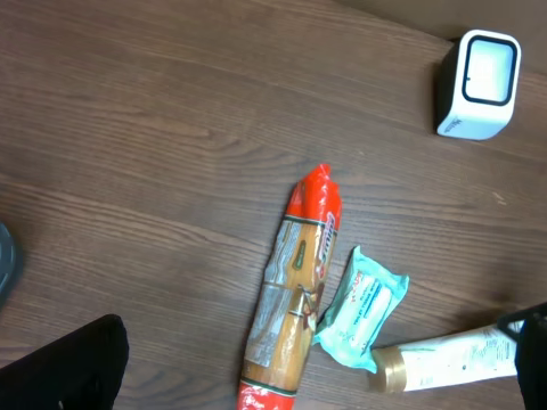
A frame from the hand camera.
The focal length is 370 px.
So is the gold cap located at column 389, row 379 left of the fingers, or right of them? Pretty sure it's right.
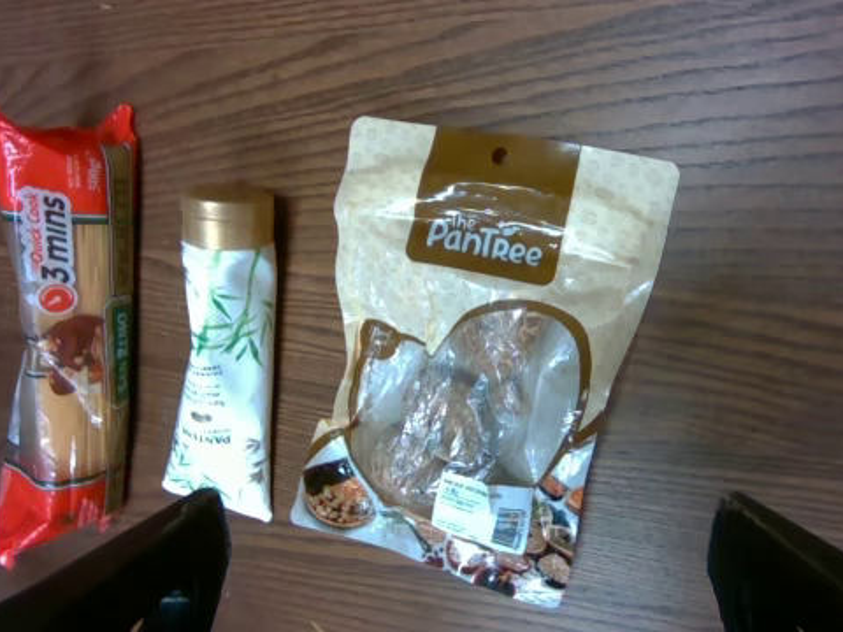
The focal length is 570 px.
So is the brown PanTree pouch located at column 503, row 227 left of the fingers, or right of them? Pretty sure it's right.
